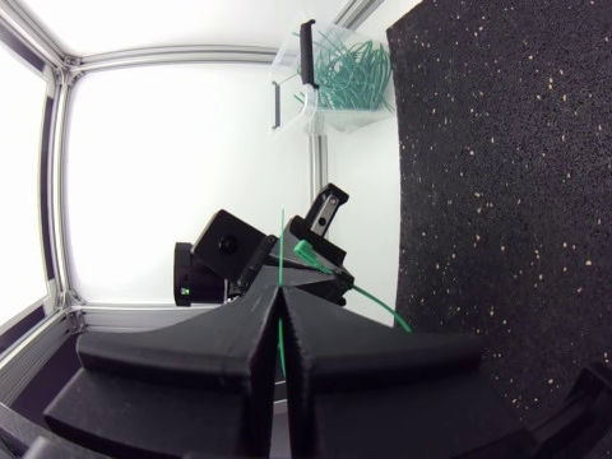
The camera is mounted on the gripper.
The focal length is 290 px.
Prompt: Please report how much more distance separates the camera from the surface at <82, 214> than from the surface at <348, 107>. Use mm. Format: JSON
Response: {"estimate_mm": 199}

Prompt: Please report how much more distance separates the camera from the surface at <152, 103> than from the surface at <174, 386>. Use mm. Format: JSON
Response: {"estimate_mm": 613}

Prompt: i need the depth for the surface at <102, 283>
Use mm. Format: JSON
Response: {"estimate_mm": 665}

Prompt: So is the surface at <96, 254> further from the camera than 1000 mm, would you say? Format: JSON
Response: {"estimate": false}

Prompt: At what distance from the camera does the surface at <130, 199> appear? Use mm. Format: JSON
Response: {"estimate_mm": 668}

